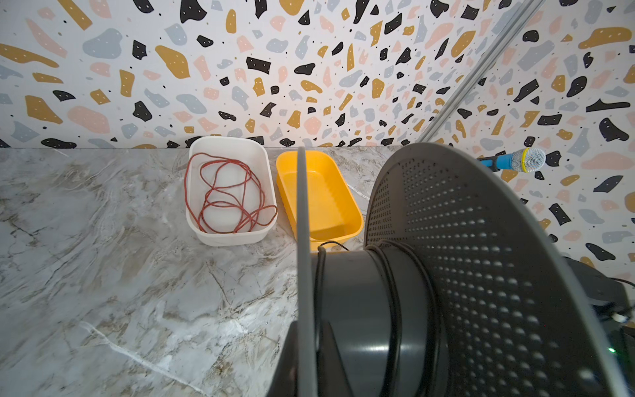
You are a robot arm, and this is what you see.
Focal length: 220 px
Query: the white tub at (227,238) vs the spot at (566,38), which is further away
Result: The spot at (566,38).
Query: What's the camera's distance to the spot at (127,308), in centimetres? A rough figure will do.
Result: 35 centimetres.
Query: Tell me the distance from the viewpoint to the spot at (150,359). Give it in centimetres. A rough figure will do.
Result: 33 centimetres.
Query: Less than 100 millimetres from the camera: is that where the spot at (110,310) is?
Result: No.
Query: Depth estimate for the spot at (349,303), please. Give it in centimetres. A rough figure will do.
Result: 11 centimetres.
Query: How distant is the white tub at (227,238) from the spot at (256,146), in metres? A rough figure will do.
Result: 0.23 metres.
